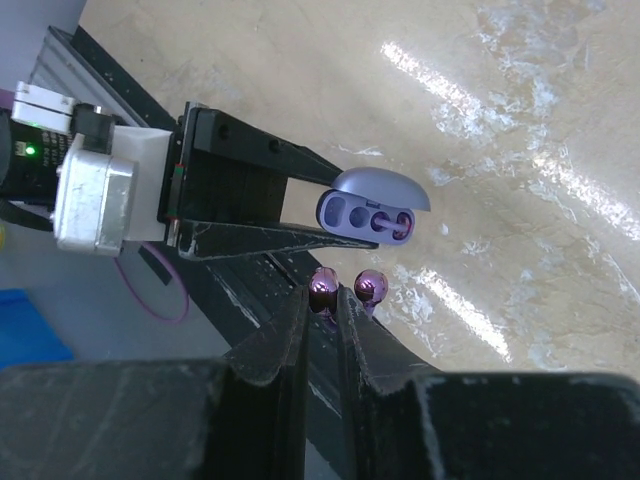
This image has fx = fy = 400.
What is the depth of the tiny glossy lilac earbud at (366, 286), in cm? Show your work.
Physical span ≈ 1.4 cm
Opposite edges: (356, 278), (383, 299)
Span in pixels = √((383 − 356)² + (299 − 278)²) = 34 px
Depth = focal length × physical span ÷ span in pixels = 400 × 1.4 ÷ 34 = 16.5 cm
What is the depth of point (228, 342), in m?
0.46
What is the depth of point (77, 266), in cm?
57.7
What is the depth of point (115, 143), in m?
0.18
